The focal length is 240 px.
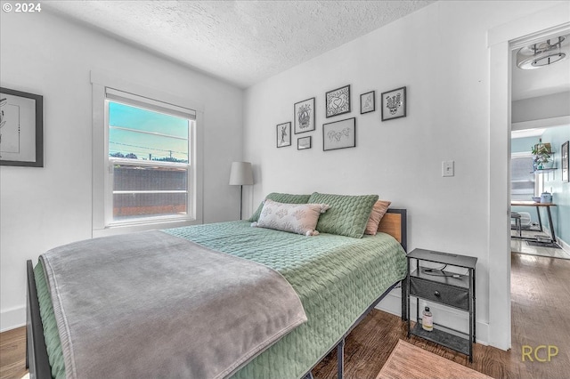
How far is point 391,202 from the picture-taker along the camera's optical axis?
7.09 ft

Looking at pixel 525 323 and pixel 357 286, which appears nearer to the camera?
pixel 357 286

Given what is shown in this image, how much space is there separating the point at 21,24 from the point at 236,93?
6.94 ft

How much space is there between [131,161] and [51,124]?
670 millimetres

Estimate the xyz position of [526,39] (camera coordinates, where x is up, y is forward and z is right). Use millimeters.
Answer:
(983, 1604, 1584)

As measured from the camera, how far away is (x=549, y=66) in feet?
8.40

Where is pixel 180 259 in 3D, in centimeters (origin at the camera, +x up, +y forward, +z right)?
(-35, 124, -53)

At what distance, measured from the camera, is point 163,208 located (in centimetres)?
288

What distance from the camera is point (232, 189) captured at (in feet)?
11.5

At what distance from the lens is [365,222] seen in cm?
194

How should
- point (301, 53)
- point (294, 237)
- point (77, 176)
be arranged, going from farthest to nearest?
point (301, 53)
point (77, 176)
point (294, 237)

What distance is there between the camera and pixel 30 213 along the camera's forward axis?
1.99 m

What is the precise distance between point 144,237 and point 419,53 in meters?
2.59

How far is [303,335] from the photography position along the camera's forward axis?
3.18 feet

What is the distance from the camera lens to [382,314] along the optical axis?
83.4 inches

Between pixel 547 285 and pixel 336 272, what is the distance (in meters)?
2.87

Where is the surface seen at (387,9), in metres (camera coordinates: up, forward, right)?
(1.49, 2.03, 0.85)

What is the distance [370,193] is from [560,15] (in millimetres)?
1621

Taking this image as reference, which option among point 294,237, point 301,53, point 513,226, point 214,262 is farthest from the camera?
point 513,226

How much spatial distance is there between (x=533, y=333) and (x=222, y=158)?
3419 millimetres

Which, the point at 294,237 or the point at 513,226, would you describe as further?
the point at 513,226

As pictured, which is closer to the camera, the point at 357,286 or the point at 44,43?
the point at 357,286

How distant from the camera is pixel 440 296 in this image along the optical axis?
63.7 inches
